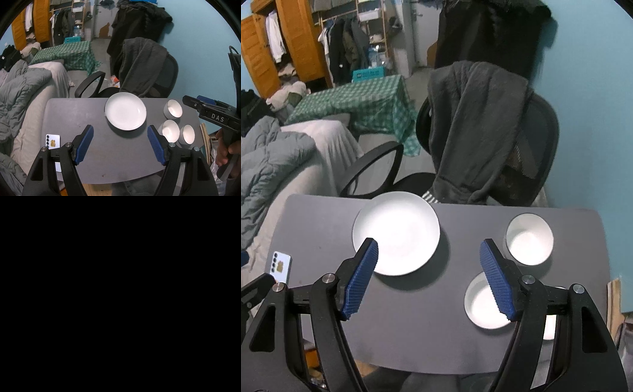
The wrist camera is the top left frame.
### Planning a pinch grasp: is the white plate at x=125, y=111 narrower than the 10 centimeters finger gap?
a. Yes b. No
b. No

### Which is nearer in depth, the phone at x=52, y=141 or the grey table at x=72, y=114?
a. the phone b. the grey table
a. the phone

